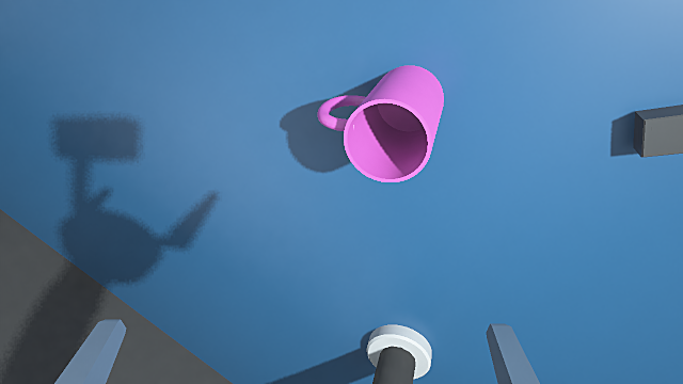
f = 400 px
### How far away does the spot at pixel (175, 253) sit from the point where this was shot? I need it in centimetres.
about 61.7 centimetres

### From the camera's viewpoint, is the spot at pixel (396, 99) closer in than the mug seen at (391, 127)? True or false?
true

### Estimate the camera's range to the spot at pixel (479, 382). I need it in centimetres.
about 55.8 centimetres

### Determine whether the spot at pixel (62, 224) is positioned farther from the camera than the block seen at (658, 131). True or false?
true

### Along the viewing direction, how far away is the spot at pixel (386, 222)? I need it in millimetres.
about 473 millimetres

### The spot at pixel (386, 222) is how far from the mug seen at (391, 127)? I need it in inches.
about 4.8 inches

